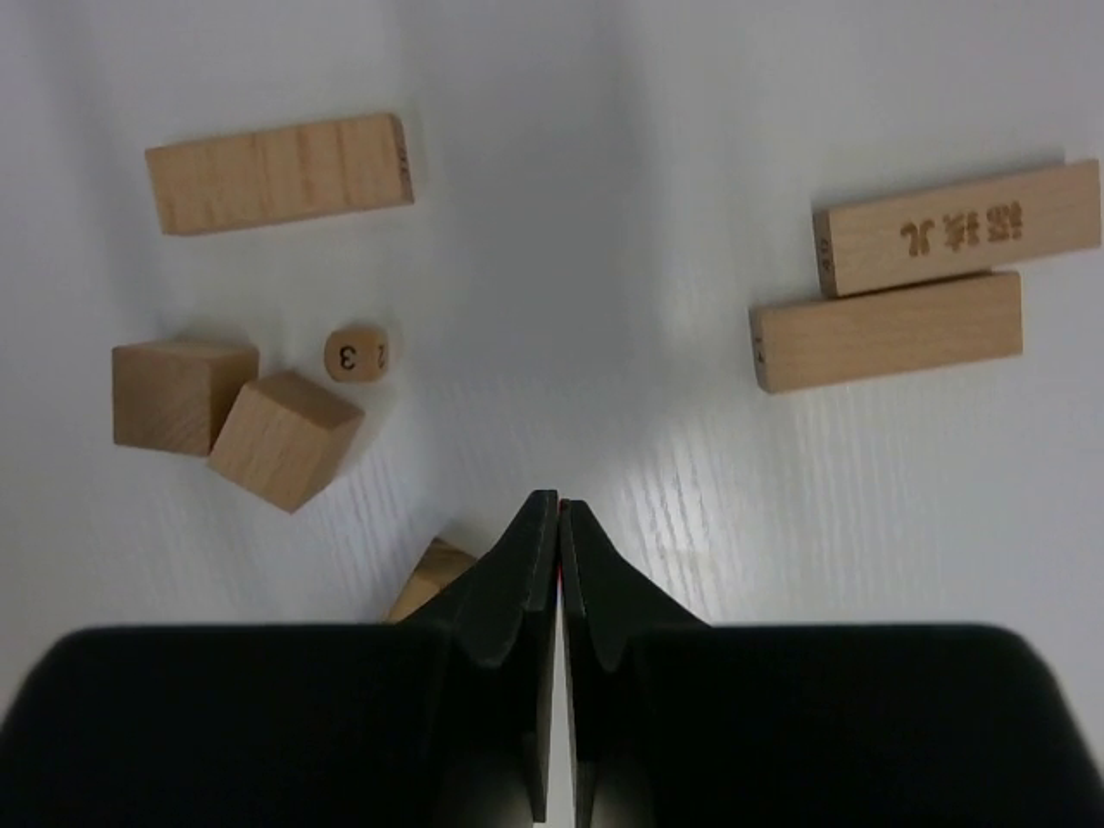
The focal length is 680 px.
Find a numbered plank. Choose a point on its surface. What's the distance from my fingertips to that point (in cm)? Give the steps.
Where the fingertips would meet: pixel (551, 521), depth ≈ 14.9 cm
Numbered plank: pixel (968, 228), depth ≈ 19.2 cm
Ahead = object depth − fingertip depth = 19.2 − 14.9 = 4.3 cm
Right of the fingertips ≈ 11.8 cm
Down from the fingertips ≈ -7.7 cm
Distance = √(ahead² + right² + down²) = √(4.3² + 11.8² + (-7.7)²) = 14.7 cm
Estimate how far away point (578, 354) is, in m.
0.217
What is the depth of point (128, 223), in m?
0.216
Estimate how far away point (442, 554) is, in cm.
22.5
